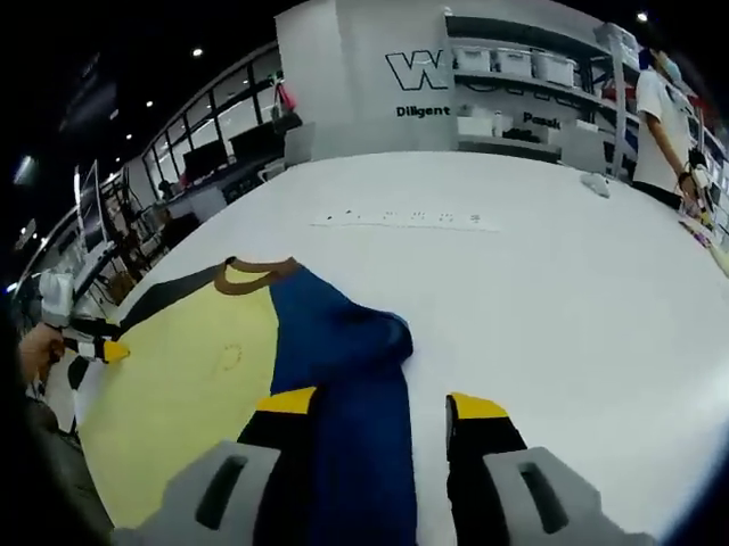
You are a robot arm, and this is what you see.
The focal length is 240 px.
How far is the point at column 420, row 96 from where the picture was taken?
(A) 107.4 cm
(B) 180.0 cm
B
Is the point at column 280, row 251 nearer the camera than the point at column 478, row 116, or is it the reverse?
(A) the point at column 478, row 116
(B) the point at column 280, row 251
B
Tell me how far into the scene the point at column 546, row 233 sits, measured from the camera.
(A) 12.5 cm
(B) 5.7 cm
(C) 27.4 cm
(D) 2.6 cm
C
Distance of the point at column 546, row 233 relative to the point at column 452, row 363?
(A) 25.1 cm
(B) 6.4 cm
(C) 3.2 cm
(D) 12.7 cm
A
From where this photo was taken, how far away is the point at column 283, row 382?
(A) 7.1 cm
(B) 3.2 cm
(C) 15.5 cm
C
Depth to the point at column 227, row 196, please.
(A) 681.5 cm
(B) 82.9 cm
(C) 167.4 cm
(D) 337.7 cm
C
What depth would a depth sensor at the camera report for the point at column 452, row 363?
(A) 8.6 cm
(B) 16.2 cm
B
